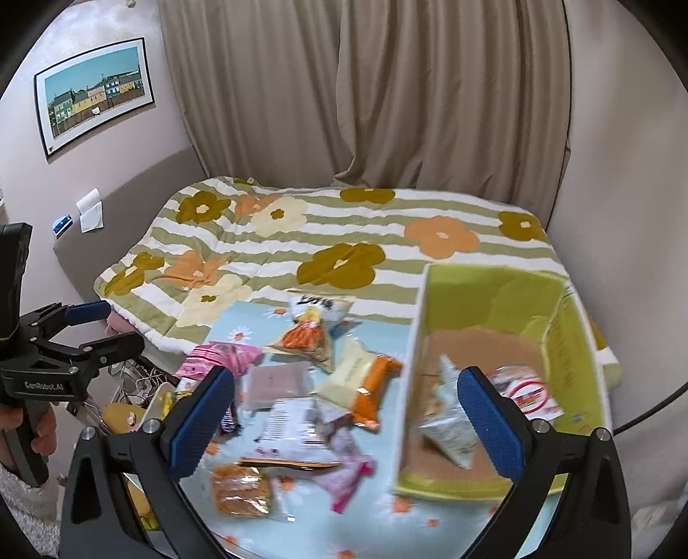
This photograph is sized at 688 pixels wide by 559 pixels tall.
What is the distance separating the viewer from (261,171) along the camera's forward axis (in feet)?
5.07

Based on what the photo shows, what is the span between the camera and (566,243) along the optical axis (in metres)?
0.91

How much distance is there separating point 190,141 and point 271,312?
1608mm

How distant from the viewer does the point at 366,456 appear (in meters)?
0.28

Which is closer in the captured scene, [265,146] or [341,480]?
[341,480]

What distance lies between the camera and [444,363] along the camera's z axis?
1.018ft

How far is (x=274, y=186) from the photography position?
1595 millimetres

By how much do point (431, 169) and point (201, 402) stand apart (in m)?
1.42

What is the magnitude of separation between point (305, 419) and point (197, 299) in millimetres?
689

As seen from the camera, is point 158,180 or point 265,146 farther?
point 265,146

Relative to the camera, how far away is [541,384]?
25.3cm

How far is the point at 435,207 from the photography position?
1.06m

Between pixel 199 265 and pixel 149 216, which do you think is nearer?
pixel 199 265

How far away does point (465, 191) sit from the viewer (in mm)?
1248

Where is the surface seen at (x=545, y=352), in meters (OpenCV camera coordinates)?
(0.342, 0.100, 0.346)

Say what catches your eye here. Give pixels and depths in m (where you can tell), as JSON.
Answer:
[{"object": "pale triangular packet", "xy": [452, 426], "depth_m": 0.245}, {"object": "red ring", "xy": [527, 394]}, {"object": "yellow-green box", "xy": [516, 284], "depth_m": 0.353}]

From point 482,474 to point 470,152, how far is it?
1334 millimetres

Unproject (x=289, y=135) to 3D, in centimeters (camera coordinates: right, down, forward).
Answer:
(-31.7, -90.7, 129.3)
